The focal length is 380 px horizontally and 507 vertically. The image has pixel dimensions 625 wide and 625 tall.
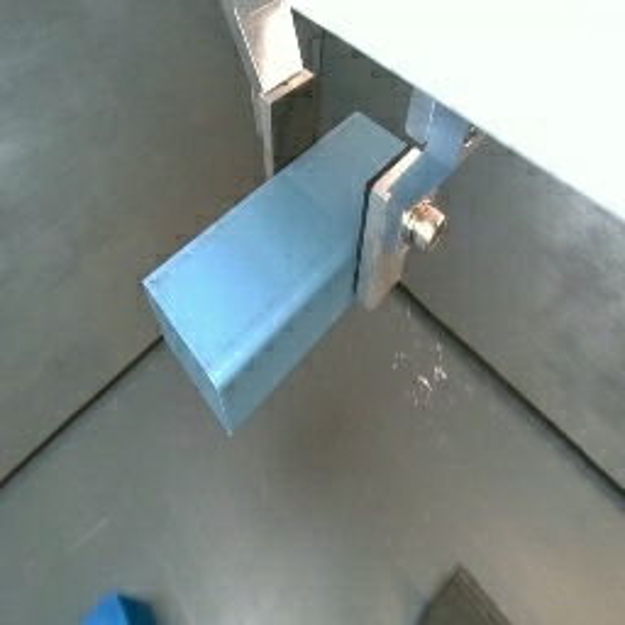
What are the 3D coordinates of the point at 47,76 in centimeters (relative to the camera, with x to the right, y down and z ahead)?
(-18.6, -12.9, 27.3)

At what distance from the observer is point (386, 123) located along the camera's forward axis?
0.345 m

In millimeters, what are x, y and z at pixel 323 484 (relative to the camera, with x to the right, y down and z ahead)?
(13, 92, 276)

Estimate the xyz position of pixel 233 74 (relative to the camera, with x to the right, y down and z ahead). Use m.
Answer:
(-0.064, -0.162, 0.341)

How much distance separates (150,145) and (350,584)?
0.290 meters

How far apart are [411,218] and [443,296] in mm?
221

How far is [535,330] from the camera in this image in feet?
0.936

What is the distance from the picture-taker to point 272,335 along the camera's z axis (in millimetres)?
117

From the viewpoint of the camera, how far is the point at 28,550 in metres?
0.261

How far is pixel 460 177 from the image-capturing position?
312mm

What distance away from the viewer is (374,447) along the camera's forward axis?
286 millimetres

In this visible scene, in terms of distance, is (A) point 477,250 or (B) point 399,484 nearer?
(B) point 399,484

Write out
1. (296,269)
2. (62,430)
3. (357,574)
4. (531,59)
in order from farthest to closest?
(62,430) → (357,574) → (296,269) → (531,59)

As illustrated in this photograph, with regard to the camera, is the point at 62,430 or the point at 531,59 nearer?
the point at 531,59

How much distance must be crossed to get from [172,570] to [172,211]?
208mm

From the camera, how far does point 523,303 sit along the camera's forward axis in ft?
0.949

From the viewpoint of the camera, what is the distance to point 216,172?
13.35 inches

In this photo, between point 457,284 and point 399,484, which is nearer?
point 399,484

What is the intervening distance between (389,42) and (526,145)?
0.102 feet

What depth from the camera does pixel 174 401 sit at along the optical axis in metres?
0.307

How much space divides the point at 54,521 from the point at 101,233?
162 mm

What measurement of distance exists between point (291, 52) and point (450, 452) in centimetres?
23.6

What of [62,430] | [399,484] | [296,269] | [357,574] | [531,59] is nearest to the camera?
[531,59]
